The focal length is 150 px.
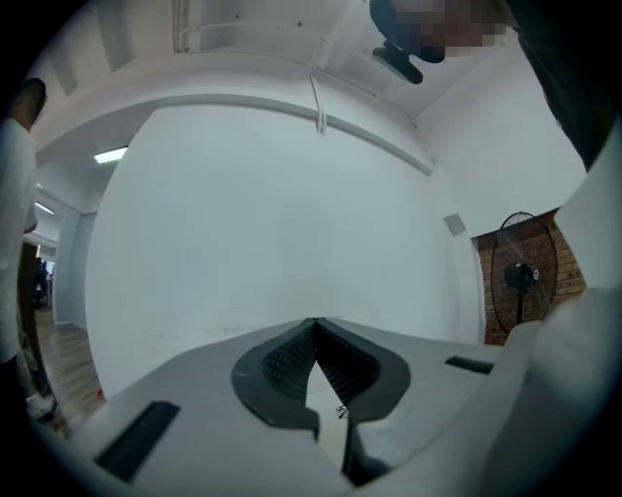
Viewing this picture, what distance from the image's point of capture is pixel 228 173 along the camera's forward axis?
0.499m

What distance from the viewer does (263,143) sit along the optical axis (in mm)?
584

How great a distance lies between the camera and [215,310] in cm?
39.2

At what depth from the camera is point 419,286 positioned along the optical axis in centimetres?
72.3

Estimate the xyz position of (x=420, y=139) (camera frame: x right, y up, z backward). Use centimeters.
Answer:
(133.9, 133.2, -131.4)

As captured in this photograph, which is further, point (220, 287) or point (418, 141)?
point (418, 141)

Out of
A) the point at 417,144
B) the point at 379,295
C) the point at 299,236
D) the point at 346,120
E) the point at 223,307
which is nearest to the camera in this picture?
the point at 223,307

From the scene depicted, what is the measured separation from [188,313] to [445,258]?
156.3cm

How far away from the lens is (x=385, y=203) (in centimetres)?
76.7

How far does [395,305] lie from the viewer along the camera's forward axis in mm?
629

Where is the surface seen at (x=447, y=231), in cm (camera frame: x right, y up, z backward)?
(123.0, 14.1, -104.5)

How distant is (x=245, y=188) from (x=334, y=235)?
15.72 inches

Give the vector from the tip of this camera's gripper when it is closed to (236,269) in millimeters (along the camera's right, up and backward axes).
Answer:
(-251, -19, -335)

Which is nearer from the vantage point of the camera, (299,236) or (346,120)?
(299,236)

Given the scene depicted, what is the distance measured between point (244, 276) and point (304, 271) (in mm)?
207

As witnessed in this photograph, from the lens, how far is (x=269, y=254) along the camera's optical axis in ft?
1.615

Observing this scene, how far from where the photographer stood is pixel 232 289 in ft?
1.397

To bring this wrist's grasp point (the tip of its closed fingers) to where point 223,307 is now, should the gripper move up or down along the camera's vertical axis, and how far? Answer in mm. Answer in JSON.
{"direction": "down", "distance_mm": 137}

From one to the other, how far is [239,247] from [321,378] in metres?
0.549

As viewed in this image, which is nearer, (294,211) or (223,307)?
(223,307)

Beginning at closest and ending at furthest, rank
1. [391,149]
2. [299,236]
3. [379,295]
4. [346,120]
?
[299,236] < [379,295] < [346,120] < [391,149]

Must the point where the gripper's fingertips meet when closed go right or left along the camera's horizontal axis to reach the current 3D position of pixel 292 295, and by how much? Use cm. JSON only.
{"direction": "left", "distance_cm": 7.5}

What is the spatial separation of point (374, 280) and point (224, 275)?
59.3 cm

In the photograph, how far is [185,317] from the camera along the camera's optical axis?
1.147 feet

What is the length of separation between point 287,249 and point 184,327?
1.427 feet

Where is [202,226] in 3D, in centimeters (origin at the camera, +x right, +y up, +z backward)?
(-37.0, 7.0, -43.1)

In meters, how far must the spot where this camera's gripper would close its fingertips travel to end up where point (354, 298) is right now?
0.505
